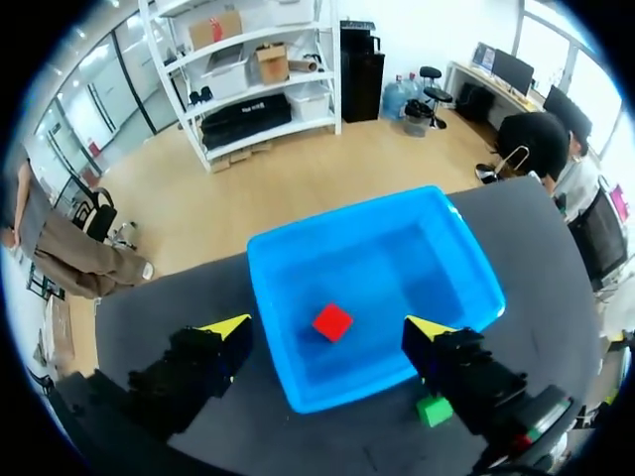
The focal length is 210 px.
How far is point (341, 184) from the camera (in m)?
1.280
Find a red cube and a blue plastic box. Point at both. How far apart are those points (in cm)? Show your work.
Red cube: pixel (332, 321), depth ≈ 19.1 cm
Blue plastic box: pixel (289, 279), depth ≈ 23.9 cm
Offset in the image plane ≈ 6.0 cm
Depth offset = 23.9 - 19.1 = 4.8 cm
Straight-line distance = √(offset in the image plane² + depth offset²) = √(6.0² + 4.8²) = 7.7 cm
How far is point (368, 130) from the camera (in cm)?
157.4
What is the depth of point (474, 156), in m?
1.481
